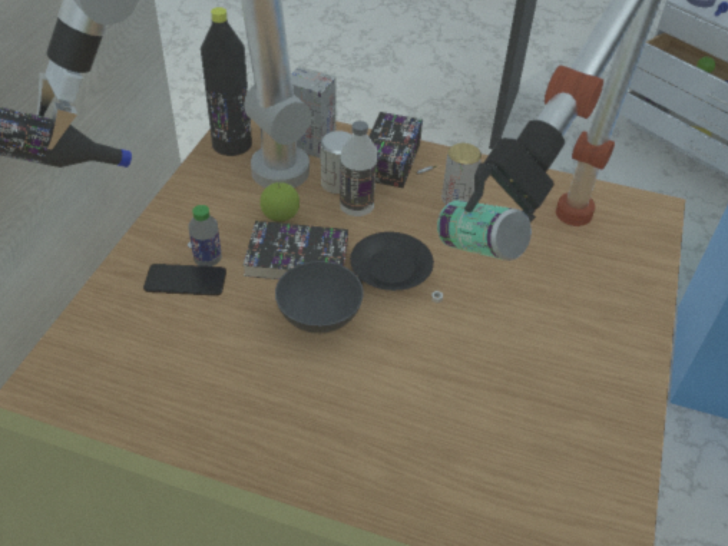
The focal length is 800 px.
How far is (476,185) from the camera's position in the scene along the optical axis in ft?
3.432

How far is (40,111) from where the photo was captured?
4.316 ft

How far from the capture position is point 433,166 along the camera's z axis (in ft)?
5.635

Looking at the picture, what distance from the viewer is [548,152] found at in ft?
3.479

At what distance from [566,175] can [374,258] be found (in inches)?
19.50

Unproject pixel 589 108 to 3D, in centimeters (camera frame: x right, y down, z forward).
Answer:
(30.4, -22.2, 108.9)

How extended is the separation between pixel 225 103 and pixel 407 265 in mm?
509

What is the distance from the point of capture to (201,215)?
4.645 ft

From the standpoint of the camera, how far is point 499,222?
998mm

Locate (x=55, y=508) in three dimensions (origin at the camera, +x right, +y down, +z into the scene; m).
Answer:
(-0.372, 0.283, 0.948)

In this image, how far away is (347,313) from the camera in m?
1.406

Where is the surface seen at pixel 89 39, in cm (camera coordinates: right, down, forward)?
(-41.5, -35.3, 121.1)

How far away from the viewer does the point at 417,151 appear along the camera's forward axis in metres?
1.765

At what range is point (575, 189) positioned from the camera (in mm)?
1567
